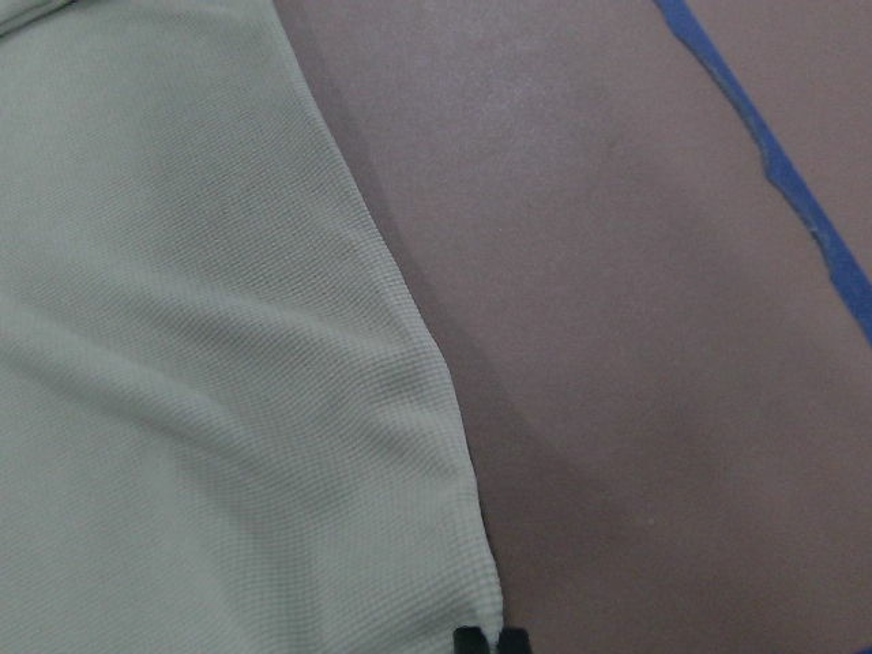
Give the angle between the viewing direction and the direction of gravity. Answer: 19°.
